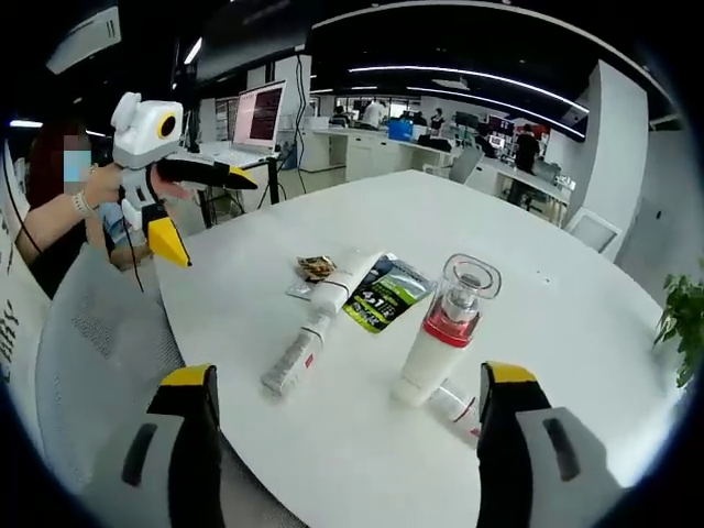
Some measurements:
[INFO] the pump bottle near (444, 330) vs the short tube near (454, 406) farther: the short tube
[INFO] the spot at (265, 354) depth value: 25 cm
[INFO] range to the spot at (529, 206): 250 cm
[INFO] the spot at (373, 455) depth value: 16 cm
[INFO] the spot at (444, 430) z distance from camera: 18 cm
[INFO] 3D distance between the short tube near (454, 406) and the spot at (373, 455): 10 cm
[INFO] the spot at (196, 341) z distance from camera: 25 cm
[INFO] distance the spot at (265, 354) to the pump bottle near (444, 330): 21 cm
